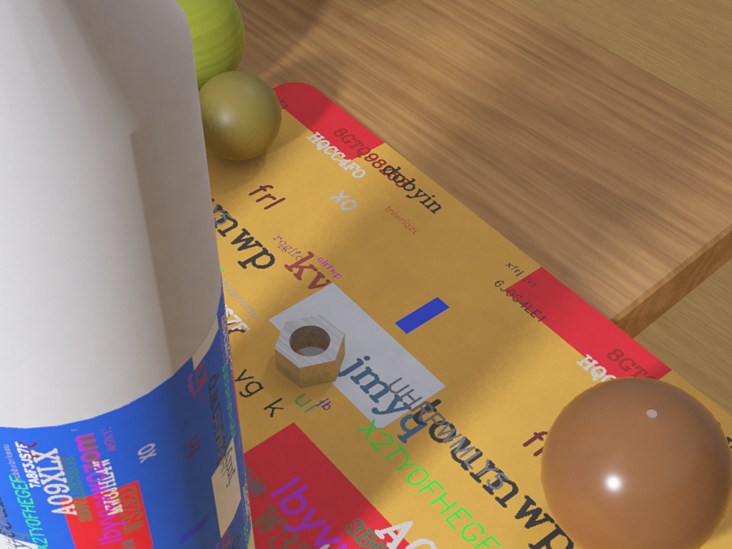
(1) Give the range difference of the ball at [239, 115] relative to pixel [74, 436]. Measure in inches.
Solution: 10.6 in
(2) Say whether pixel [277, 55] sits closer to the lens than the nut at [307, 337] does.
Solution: no
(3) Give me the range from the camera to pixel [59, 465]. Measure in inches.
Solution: 12.0 in
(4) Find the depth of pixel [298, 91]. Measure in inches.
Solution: 25.0 in
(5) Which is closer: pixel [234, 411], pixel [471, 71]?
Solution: pixel [234, 411]
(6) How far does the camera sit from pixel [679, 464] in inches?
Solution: 15.7 in
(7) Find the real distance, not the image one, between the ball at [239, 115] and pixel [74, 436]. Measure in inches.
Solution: 11.5 in
